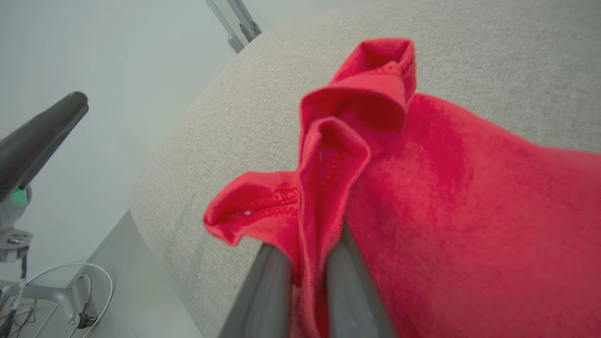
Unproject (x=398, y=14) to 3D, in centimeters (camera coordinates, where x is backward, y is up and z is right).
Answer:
(-29.9, 20.2, 13.0)

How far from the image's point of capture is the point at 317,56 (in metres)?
0.316

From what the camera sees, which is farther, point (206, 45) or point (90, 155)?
point (206, 45)

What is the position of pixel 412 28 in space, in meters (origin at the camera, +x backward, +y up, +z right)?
(-0.264, 0.161, 0.130)

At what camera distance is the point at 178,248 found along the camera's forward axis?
25.7 centimetres

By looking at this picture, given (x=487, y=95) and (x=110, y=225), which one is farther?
(x=110, y=225)

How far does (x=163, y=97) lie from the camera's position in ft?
2.916

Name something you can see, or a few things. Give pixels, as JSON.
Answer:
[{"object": "garment", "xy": [446, 196]}]

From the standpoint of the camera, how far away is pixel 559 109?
14.3cm

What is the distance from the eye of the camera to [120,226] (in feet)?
2.862

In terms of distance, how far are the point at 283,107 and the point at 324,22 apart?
205 mm

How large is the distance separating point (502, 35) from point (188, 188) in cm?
36.8

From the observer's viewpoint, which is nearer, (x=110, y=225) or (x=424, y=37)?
(x=424, y=37)

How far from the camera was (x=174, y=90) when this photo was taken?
0.907 meters

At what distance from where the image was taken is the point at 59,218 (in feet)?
2.409

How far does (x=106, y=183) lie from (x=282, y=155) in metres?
0.913

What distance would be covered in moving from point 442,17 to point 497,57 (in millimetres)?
102

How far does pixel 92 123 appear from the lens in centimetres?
76.1
